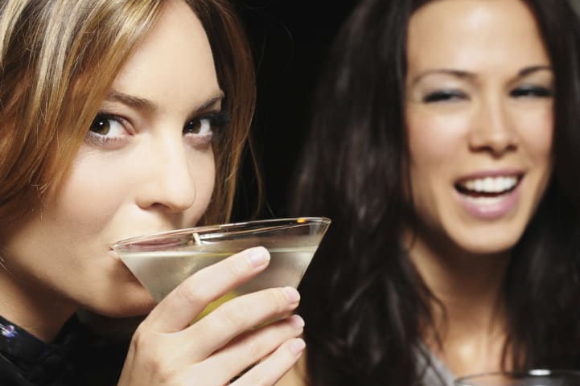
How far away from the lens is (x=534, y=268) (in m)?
2.25

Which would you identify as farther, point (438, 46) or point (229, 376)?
point (438, 46)

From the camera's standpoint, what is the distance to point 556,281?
2232 millimetres

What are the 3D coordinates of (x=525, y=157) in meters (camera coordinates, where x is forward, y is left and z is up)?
(2.03, -0.46, 0.07)

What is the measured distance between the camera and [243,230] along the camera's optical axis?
3.70 feet

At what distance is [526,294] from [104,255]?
1222 mm

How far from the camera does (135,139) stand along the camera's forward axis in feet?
4.22

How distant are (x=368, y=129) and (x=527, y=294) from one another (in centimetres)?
50

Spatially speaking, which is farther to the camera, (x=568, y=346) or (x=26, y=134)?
(x=568, y=346)

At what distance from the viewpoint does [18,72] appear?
1.27 m

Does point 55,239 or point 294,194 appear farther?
point 294,194

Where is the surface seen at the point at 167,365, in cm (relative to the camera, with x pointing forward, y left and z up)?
(109, 13, -18)

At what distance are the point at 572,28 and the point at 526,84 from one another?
0.20m

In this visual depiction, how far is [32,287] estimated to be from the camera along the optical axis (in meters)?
1.41

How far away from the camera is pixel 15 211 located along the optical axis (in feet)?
4.22

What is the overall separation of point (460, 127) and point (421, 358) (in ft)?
1.60

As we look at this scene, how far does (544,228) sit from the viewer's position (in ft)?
7.49

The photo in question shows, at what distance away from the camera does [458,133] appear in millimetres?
2023

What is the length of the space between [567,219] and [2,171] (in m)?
1.39

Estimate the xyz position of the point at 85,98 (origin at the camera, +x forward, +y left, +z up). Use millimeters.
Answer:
(1248, 244, 113)

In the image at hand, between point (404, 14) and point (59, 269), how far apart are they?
1.11 meters
